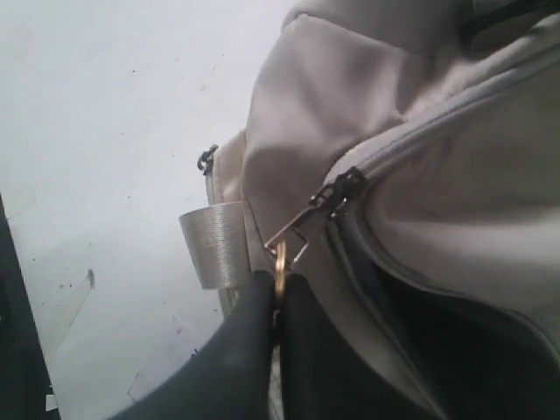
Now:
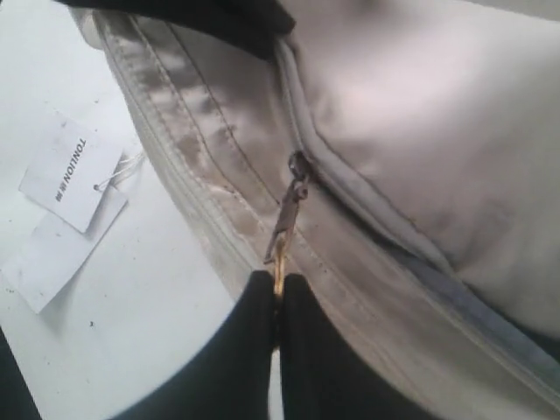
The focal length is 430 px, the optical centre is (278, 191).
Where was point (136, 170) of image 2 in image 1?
hidden
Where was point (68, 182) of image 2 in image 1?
hidden
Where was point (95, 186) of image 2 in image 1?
hidden
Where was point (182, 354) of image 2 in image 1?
out of view
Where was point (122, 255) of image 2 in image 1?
out of view
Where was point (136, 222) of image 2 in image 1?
out of view
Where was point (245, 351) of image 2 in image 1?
on the gripper
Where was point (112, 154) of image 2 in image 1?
hidden
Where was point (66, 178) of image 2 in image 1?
hidden
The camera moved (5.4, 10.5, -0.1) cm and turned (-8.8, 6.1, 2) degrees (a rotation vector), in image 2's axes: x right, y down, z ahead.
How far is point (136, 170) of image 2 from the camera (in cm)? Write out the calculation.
In image 1: hidden, so can't triangulate
Depth ≈ 30.5 cm
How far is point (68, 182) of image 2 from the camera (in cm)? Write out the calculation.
In image 1: hidden, so can't triangulate
Depth ≈ 32.0 cm
